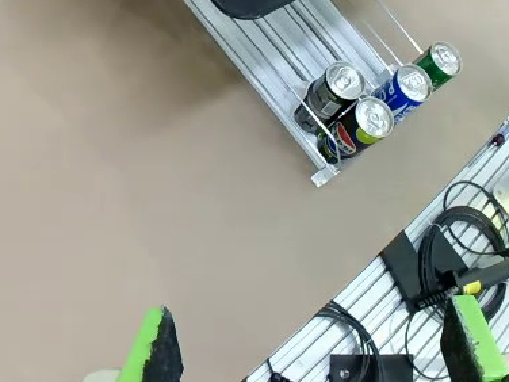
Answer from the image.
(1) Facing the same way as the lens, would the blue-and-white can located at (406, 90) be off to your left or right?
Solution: Right
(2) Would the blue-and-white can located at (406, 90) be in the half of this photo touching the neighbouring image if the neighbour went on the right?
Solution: Yes
